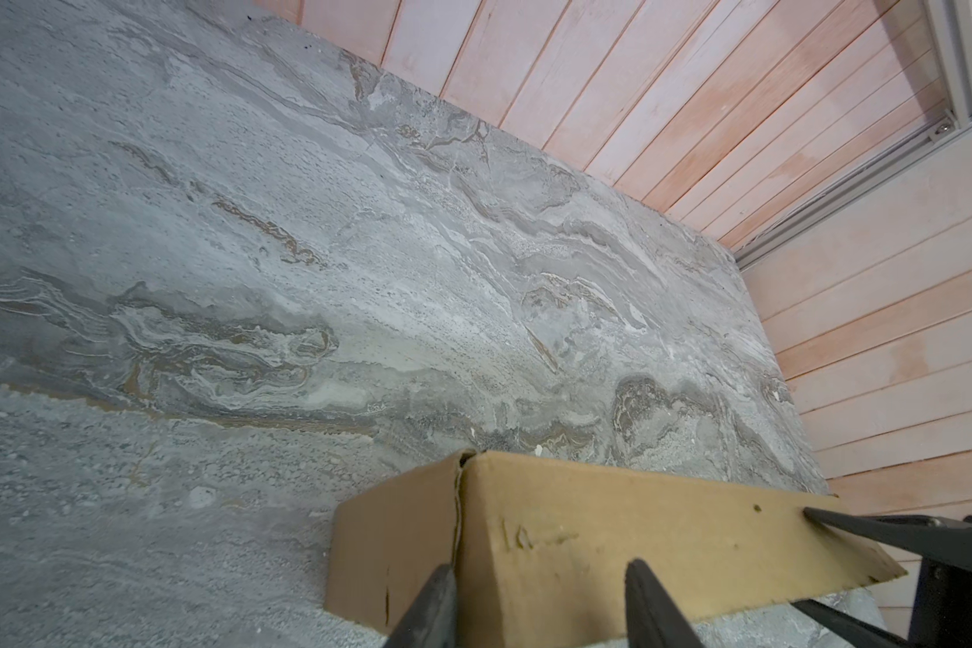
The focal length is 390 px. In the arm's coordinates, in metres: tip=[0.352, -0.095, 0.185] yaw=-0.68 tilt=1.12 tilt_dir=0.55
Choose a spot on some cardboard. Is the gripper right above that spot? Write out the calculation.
Cardboard: at (541, 528)
Going straight down, the gripper lands at: (535, 587)
Offset right in the picture ≈ 0.001 m
Offset up in the picture ≈ 0.013 m
Picture right, in the arm's axes = (cos(yaw), sin(yaw)) = (cos(-0.68), sin(-0.68)) = (0.778, -0.629)
Picture up, in the arm's axes = (-sin(yaw), cos(yaw)) = (0.629, 0.778)
Move = offset right × picture right + offset up × picture up = 0.001 × (0.778, -0.629) + 0.013 × (0.629, 0.778) = (0.009, 0.009) m
Goal = tip + move = (0.352, -0.095) + (0.009, 0.009) = (0.361, -0.086) m
Length of the move = √(0.009² + 0.009²) = 0.013 m
Lined up (within 0.02 m)? 0.013 < 0.02, so yes
